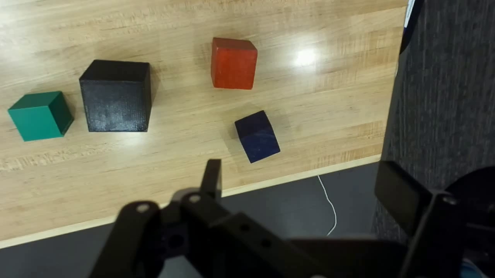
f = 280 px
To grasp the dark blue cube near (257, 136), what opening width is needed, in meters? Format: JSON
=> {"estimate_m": 0.050}
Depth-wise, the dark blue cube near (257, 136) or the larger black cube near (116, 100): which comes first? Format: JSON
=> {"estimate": "larger black cube"}
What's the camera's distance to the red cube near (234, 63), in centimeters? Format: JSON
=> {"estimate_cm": 33.8}
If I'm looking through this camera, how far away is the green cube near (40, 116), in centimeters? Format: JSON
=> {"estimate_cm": 33.6}
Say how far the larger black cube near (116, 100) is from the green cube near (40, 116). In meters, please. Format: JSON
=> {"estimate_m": 0.102}
